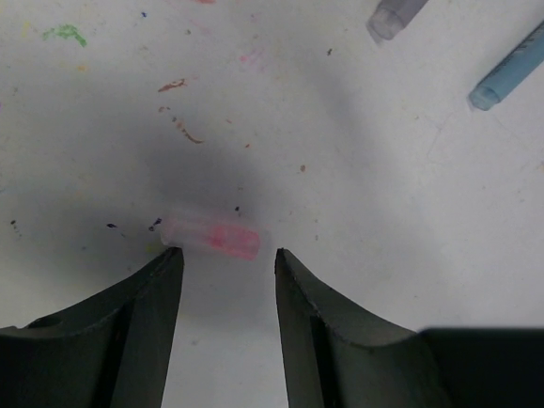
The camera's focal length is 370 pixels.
What is the remaining forward travel for the fingers to reach the blue pen? Report lengths in cm. Leave out the unit.
6.9
Which way is the blue pen, left or right of the gripper jaws?
right
